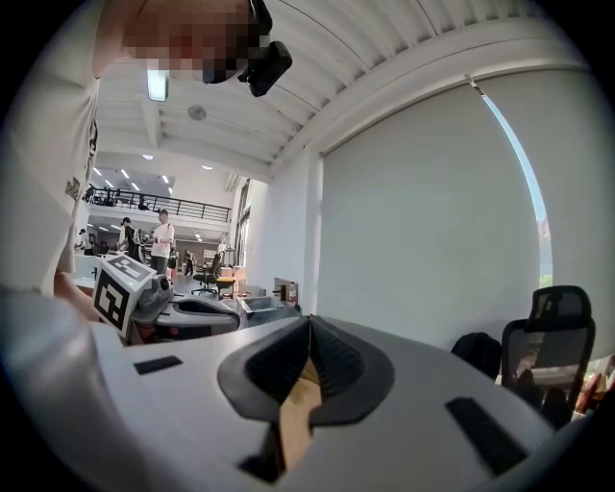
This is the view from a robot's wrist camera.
range to the point at (312, 148) (metres): 1.75
farther from camera (the point at (224, 137) vs the point at (364, 296)): point at (224, 137)
depth at the point at (406, 274) (metres): 0.91
camera distance difference the point at (331, 257) vs the point at (360, 307) (metres): 0.35
distance from camera to the point at (346, 148) (metres): 1.46
